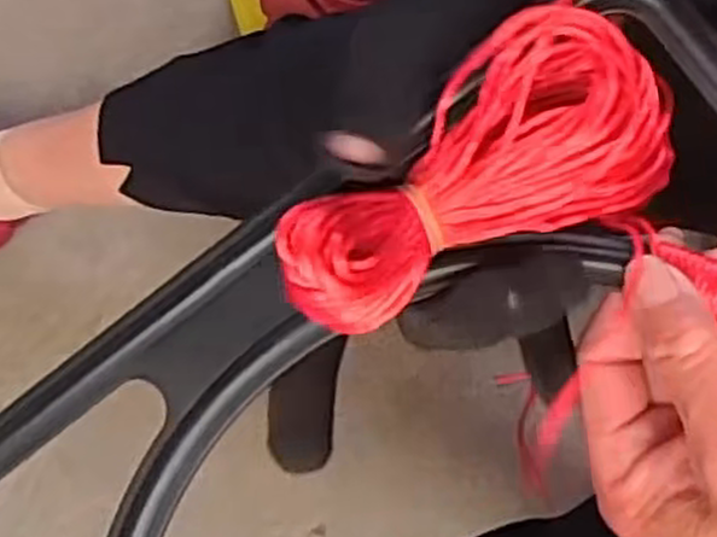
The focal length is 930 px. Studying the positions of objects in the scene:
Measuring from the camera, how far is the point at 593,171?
0.867 feet

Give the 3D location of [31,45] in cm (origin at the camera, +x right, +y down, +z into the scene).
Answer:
(-29.1, -20.3, 86.4)

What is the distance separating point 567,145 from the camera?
0.862ft

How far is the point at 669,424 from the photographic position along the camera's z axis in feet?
0.89

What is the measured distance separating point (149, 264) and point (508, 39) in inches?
23.64

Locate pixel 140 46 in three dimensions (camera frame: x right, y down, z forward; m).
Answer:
(-0.200, -0.207, 0.874)

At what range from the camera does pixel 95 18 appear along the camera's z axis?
861 millimetres

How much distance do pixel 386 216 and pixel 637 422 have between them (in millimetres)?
97

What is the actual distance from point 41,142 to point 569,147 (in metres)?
0.53

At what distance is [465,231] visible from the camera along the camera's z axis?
266 mm

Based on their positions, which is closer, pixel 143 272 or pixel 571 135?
pixel 571 135

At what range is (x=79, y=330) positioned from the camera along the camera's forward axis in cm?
84.6

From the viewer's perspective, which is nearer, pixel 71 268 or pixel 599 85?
pixel 599 85

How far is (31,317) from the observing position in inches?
33.60

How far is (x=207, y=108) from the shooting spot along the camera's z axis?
0.60 metres

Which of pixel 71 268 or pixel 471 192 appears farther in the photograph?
pixel 71 268

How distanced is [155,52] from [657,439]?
2.355ft

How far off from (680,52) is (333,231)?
0.12 meters

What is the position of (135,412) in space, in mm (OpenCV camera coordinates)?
(-183, 118, 826)

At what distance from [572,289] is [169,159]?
1.406ft

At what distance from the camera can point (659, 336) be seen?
25.1 cm
